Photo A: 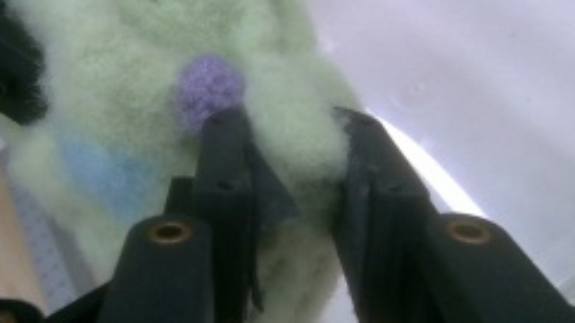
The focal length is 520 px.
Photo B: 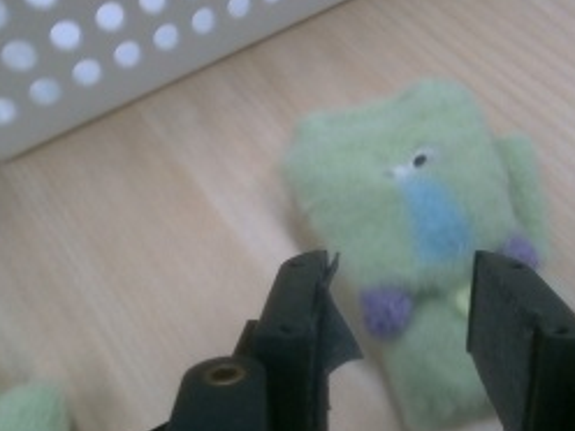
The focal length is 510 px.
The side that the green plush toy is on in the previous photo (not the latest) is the left.
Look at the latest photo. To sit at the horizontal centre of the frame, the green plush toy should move left.
